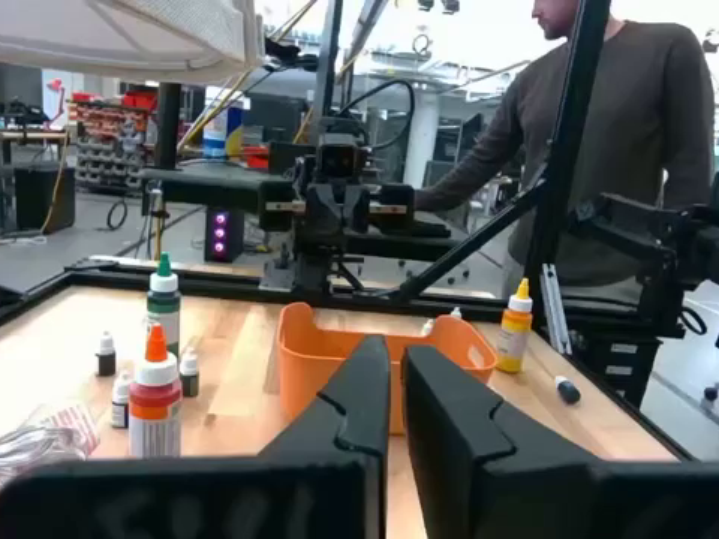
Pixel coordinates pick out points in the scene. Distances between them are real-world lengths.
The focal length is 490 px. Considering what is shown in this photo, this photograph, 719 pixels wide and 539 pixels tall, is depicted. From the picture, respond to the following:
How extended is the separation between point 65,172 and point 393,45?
2579mm

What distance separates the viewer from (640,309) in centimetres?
76.8

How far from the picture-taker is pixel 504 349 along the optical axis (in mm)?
542

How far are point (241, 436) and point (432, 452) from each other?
0.31 metres

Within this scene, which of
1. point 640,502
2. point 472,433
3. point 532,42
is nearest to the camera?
point 640,502

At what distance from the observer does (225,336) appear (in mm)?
513

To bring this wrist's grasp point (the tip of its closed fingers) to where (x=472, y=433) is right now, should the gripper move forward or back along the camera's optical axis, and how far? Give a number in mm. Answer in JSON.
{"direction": "back", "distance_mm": 45}

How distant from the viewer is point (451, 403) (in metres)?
0.07

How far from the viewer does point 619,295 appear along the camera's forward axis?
2.710ft

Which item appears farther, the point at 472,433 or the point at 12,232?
the point at 12,232

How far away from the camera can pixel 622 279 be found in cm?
82.6

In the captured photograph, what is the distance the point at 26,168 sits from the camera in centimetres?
295.9

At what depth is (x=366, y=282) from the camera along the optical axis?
693 millimetres

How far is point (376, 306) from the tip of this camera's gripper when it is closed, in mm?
575

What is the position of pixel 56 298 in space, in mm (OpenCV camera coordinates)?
(-353, 34, 558)

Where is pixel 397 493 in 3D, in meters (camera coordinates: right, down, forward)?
(0.027, 0.157, 0.337)

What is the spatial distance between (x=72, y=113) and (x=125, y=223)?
3.222 ft

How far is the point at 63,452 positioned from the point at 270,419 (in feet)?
0.47

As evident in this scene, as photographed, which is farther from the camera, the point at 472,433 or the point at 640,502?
the point at 472,433

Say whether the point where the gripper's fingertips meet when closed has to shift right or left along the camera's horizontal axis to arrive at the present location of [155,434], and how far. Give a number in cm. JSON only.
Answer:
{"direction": "left", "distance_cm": 14.2}

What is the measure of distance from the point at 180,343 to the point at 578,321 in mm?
561

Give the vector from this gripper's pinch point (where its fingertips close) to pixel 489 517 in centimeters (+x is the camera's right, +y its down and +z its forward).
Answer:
(0.6, 1.0, -5.2)

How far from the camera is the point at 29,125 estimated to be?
3.17 m

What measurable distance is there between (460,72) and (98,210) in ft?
9.72

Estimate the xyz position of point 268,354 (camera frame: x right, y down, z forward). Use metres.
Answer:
(-0.094, 0.088, 0.501)

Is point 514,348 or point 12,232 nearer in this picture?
point 514,348

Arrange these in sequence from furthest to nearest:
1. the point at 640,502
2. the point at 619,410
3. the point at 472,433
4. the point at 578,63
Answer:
the point at 578,63 → the point at 619,410 → the point at 472,433 → the point at 640,502
